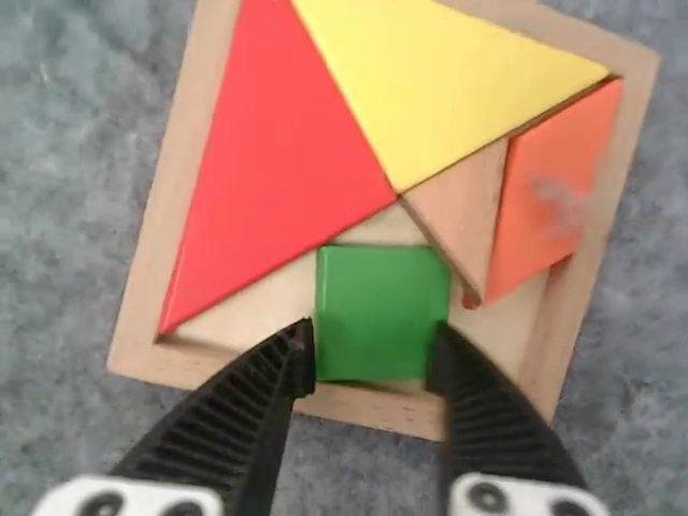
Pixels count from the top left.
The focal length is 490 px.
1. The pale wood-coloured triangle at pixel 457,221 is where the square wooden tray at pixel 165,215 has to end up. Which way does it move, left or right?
right
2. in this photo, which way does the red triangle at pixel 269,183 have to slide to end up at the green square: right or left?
right
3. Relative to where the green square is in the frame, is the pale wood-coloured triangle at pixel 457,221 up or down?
up
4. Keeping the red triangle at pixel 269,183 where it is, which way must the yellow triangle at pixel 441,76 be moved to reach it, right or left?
left
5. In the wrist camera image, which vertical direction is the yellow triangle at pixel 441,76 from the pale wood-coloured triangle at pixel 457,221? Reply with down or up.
up
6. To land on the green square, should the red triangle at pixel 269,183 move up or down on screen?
down
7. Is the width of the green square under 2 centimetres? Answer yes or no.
no
